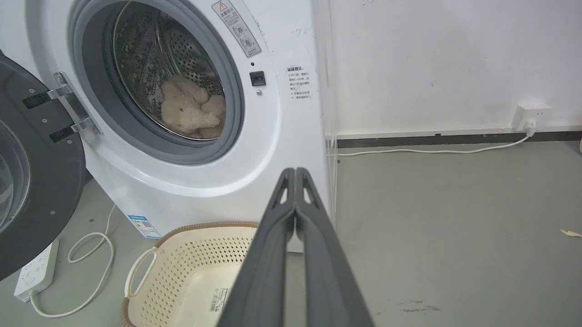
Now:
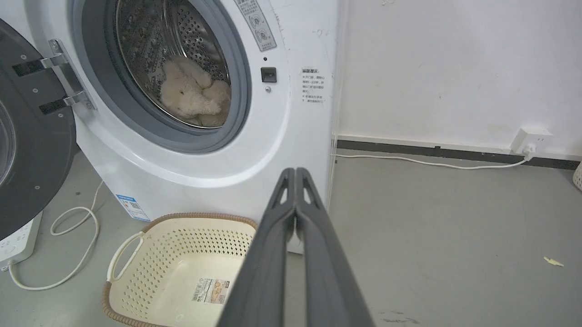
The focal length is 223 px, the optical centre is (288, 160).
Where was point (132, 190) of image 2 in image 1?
[143, 209]
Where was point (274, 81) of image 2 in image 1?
[264, 83]
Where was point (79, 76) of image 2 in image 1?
[84, 104]
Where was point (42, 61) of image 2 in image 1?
[49, 92]
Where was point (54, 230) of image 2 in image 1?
[71, 257]
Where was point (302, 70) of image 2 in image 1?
[287, 69]
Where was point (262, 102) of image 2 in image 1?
[255, 106]
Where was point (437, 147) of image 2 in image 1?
[438, 134]
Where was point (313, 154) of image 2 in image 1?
[310, 151]
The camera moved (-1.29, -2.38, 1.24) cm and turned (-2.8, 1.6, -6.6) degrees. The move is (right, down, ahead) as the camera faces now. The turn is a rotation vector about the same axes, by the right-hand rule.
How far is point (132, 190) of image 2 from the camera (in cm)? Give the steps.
In image 1: (143, 209)
Lens distortion: small
Corrected for the turn = (143, 209) rotated by (2.8, -1.6, 6.6) degrees = (131, 181)
Disparity in y = 181 - 190 = -9 px, too small to triangulate
Depth ≈ 58.9 cm
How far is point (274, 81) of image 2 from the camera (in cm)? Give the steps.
In image 1: (264, 83)
Lens distortion: small
Corrected for the turn = (264, 83) rotated by (2.8, -1.6, 6.6) degrees = (267, 68)
Disparity in y = 68 - 81 = -13 px
Pixels from centre = 68 - 160 = -92 px
Depth = (focal length × move down - pixels from centre × move ahead) / disparity = (223 × (-2.38) - (-92) × 1.24) / (-13) = (-530.74 - (-114.08)) / (-13) = -416.66 / (-13) = 32.1 cm
